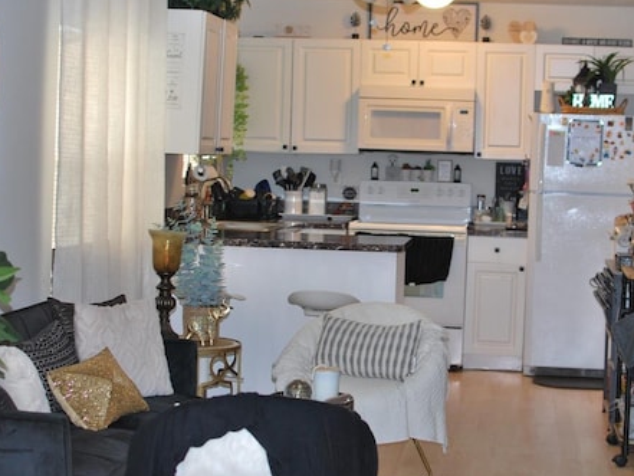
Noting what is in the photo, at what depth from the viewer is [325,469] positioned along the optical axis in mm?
3124

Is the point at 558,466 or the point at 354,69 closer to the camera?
the point at 558,466

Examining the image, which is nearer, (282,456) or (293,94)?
(282,456)

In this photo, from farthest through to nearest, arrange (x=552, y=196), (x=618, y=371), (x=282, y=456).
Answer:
(x=552, y=196), (x=618, y=371), (x=282, y=456)

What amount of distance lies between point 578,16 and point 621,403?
349 centimetres

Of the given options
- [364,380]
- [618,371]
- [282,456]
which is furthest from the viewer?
[618,371]

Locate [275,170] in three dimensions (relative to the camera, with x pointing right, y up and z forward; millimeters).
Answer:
(-313, 508, 8475)

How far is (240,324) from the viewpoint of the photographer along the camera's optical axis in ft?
20.3

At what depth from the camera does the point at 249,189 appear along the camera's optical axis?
8.51m

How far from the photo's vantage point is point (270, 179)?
27.9ft

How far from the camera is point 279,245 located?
6.03m

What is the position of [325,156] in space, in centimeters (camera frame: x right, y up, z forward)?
(6, 61, 845)

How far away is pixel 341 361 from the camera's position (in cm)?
502

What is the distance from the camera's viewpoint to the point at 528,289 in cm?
741

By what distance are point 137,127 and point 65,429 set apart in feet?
9.62

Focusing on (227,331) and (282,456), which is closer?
(282,456)

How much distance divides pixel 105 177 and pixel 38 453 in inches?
101

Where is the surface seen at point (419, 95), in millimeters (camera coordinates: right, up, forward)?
(707, 986, 7800)

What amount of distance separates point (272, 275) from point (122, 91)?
126 cm

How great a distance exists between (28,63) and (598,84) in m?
3.69

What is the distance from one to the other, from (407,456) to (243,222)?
9.22ft

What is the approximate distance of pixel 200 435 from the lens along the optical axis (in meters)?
3.07

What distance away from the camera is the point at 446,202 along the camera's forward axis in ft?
26.9
